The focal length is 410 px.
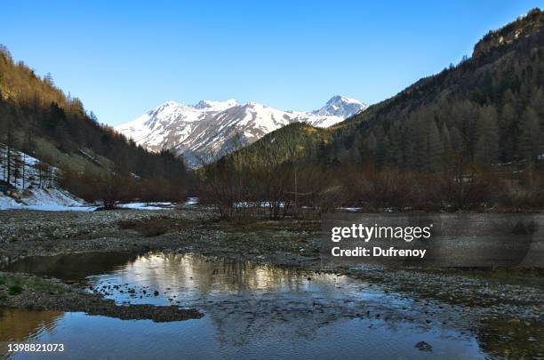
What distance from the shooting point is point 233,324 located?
14.7m

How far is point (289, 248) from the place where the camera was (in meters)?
33.8

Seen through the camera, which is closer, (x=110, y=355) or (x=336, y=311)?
(x=110, y=355)

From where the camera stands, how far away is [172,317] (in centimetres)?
1535

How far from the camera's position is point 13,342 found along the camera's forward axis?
12.4 meters

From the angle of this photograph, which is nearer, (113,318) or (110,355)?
(110,355)

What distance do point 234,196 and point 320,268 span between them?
3574cm

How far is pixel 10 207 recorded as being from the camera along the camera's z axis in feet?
232

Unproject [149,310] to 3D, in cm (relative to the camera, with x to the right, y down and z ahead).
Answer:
(-479, 512, 1617)

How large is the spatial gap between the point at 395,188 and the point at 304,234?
38.8 m

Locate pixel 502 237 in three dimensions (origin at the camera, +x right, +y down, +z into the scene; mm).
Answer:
(20768, 5202, 37125)

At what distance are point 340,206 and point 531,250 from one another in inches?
1518

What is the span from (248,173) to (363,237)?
23273mm

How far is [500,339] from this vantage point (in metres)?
12.8

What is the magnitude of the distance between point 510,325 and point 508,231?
102 ft

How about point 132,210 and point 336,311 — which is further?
point 132,210

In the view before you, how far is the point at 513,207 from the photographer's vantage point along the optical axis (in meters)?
63.1

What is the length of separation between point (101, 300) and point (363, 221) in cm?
4396

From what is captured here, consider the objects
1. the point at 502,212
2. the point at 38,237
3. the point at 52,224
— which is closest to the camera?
the point at 38,237

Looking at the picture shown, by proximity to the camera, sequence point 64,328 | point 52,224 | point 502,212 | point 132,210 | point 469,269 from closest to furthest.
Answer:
point 64,328 < point 469,269 < point 52,224 < point 502,212 < point 132,210

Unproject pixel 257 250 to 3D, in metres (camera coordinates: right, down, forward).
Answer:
(-1.17, 5.63, 33.03)

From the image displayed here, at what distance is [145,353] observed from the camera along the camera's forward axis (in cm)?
1199

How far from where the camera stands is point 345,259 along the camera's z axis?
3019 cm
